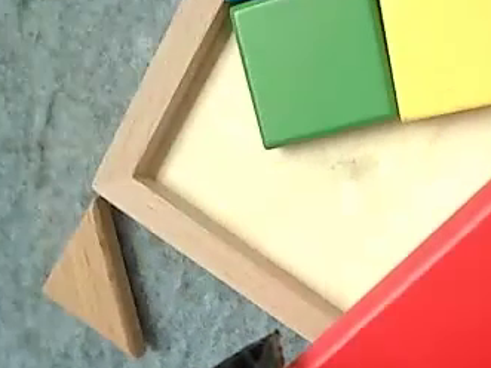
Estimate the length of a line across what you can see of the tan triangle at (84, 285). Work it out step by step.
Actual size ≈ 2.4 cm
Edge pixels: (48, 295), (127, 274)
Size in the image = √((127 − 48)² + (295 − 274)²) = 82 px
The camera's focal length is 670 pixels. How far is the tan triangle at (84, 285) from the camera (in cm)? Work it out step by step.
Depth = focal length × actual size / size in the image = 670 × 2.4 / 82 = 19.6 cm
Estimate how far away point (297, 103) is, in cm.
16.5
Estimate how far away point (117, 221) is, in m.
0.197
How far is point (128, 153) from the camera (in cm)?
18.0
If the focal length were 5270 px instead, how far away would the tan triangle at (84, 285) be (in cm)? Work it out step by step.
Depth = focal length × actual size / size in the image = 5270 × 2.4 / 82 = 154.2 cm
